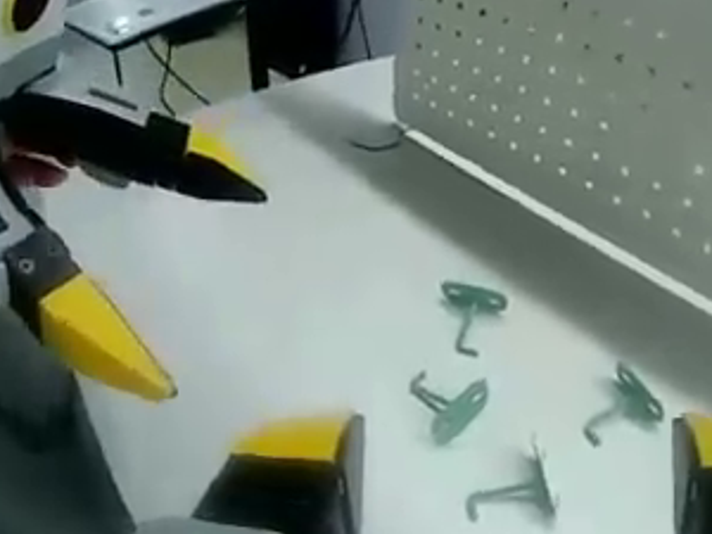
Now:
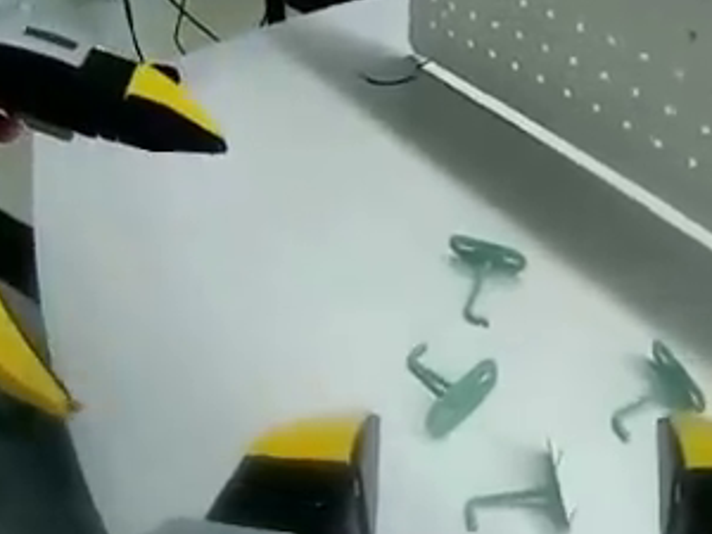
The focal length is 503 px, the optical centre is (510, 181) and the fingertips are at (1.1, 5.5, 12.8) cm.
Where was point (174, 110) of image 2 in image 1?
[226, 166]
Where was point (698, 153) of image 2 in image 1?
[651, 206]
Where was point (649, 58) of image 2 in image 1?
[608, 126]
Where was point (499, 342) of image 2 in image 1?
[488, 368]
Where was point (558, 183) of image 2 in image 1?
[532, 237]
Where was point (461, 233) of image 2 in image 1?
[450, 279]
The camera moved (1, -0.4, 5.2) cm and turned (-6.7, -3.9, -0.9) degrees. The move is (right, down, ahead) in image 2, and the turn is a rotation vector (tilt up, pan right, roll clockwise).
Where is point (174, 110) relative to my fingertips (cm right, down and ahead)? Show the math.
In image 1: (226, 166)
Lens distortion: too large to triangulate
Depth ≈ 15.6 cm
Right of the camera ≈ -12.5 cm
Down from the camera ≈ -2.7 cm
Offset = (right, down, depth) - fingertips = (-12.5, -2.7, 15.6) - (1.1, 5.5, 12.8) = (-13.6, -8.2, 2.8) cm
Would closing now pinch that exact spot? no
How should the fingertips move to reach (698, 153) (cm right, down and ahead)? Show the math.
In image 1: (651, 206)
Lens distortion: small
Without the rotation = (651, 206) rotated by (6.7, 3.9, 0.9) degrees = (689, 150)
Shift in x = 689 - 698 = -9 px, too small to triangulate
Depth ≈ 29.5 cm
Right of the camera ≈ 11.6 cm
Down from the camera ≈ -1.8 cm
Offset = (right, down, depth) - fingertips = (11.6, -1.8, 29.5) - (1.1, 5.5, 12.8) = (10.5, -7.3, 16.7) cm
Would closing now pinch that exact spot? no
